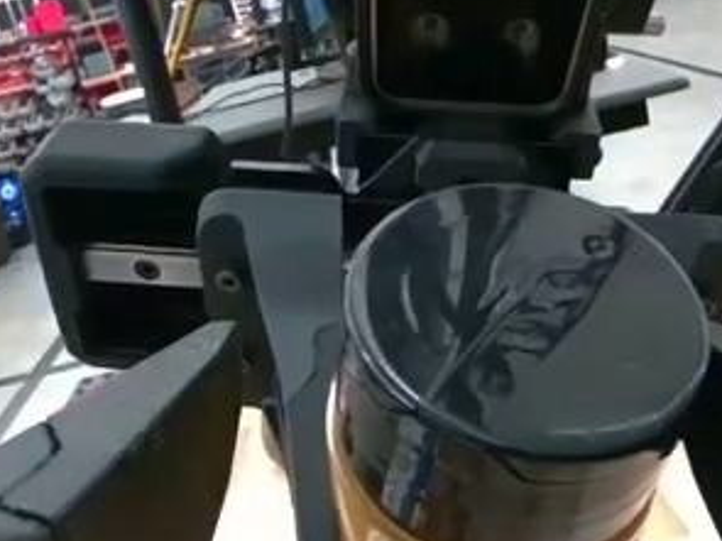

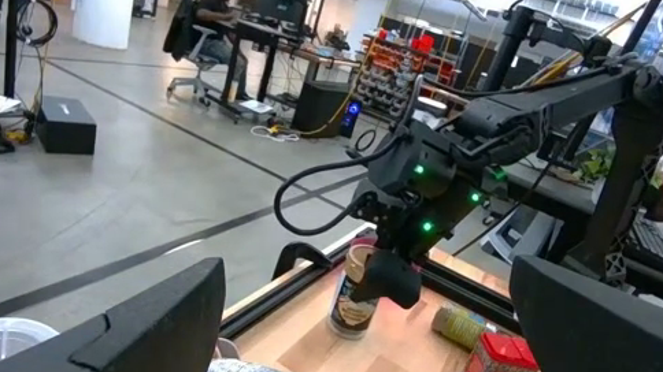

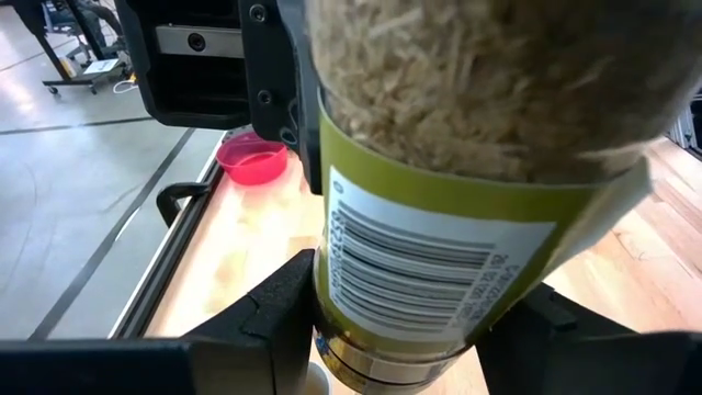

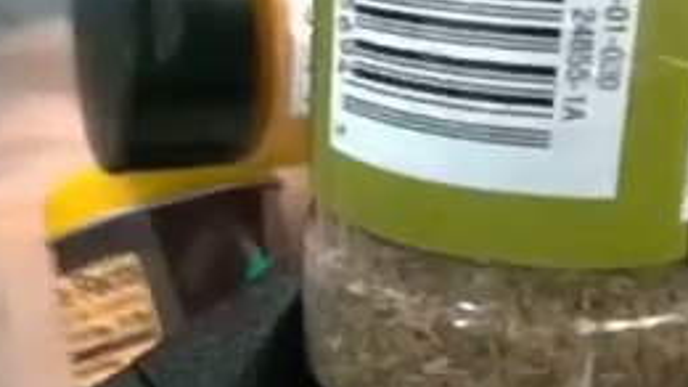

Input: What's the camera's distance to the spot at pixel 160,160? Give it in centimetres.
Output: 14.1 cm.
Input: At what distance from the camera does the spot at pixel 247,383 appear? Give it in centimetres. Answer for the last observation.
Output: Roughly 7.8 cm from the viewpoint.
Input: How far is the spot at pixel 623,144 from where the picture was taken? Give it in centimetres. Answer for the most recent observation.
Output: Close to 6.8 cm.
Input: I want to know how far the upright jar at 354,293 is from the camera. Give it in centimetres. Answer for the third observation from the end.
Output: The upright jar at 354,293 sits about 54.1 cm away.
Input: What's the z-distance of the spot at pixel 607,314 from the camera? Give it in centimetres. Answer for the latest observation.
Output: About 7.2 cm from the camera.
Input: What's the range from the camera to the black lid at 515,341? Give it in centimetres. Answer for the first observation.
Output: 8.9 cm, roughly.
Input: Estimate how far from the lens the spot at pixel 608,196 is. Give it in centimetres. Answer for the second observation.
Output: Its depth is about 60.9 cm.
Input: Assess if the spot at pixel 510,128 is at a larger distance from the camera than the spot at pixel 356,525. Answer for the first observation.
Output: Yes
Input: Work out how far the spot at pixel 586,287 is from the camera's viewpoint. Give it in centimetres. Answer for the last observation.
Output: I'd estimate 7.2 cm.
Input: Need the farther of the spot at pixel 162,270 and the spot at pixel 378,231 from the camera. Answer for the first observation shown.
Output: It's the spot at pixel 162,270.
